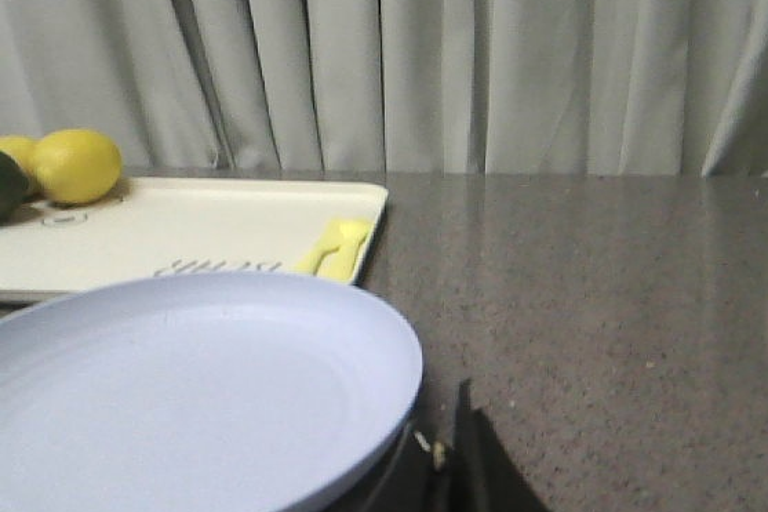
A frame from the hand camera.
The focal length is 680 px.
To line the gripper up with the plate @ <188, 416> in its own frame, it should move 12.3 cm left and 10.2 cm down.
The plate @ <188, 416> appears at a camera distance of 32.5 cm.
